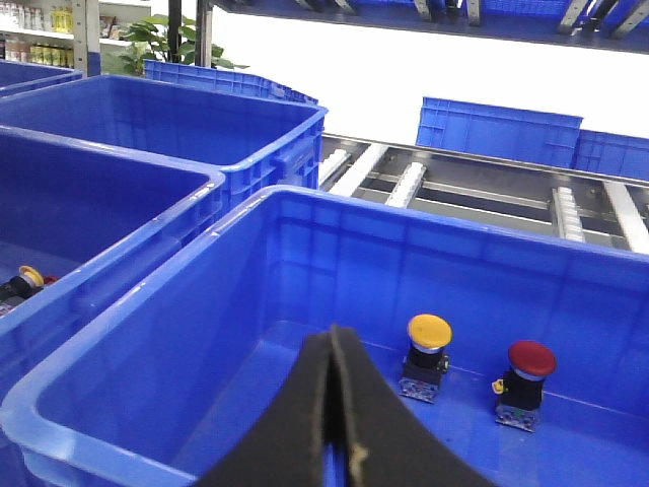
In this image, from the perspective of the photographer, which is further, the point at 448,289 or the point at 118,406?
the point at 448,289

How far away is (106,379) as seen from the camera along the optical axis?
28.7 centimetres

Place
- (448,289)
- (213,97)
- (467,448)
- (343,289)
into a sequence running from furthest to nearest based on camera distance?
1. (213,97)
2. (343,289)
3. (448,289)
4. (467,448)

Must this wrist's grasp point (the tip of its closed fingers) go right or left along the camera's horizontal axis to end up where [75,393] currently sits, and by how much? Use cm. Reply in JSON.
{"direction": "left", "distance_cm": 13.4}

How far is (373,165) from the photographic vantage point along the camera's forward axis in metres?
0.90

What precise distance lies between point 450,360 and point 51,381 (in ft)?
1.17

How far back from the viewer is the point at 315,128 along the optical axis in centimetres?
68.0

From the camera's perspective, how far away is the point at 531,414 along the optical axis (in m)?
0.42

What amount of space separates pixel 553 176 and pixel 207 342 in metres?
0.73

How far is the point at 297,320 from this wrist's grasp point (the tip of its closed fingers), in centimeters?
42.1

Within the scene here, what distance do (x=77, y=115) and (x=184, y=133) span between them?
0.574ft

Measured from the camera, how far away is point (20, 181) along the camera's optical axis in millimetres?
574

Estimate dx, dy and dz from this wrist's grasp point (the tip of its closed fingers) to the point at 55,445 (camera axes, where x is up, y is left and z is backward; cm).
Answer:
(-5.9, 11.8, -9.7)

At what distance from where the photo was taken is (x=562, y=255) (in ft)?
1.33

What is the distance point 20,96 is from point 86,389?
63.3 cm

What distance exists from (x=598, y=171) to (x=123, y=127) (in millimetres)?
1071

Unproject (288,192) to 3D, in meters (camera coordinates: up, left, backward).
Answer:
(0.038, 0.038, -0.468)

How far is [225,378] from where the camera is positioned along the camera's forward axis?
0.45m

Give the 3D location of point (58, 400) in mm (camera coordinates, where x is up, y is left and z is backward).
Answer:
(-84, 136, -252)

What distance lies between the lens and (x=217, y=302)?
0.40 meters

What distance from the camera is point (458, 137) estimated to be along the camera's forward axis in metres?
1.14

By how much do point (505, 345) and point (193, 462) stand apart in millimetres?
286

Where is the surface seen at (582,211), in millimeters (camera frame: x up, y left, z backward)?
(38, -455, -896)

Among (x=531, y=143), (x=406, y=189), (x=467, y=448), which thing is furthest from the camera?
(x=531, y=143)

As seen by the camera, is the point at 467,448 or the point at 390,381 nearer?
the point at 467,448

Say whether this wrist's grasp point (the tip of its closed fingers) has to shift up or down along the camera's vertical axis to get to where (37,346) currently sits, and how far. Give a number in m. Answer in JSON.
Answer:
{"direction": "down", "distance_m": 0.036}

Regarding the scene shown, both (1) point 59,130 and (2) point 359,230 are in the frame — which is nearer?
(2) point 359,230
